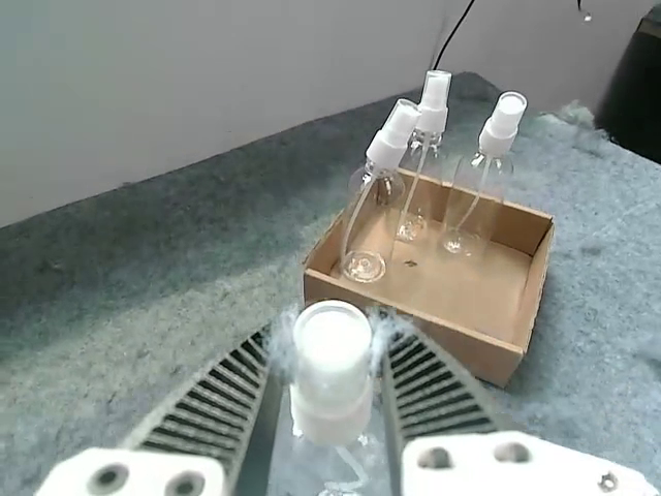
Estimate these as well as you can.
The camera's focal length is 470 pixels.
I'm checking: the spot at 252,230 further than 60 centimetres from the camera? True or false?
False
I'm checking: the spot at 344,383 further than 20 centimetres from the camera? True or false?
False
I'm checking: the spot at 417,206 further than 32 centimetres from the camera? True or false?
True
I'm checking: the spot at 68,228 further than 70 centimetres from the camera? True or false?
False
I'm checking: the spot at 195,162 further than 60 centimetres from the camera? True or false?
False
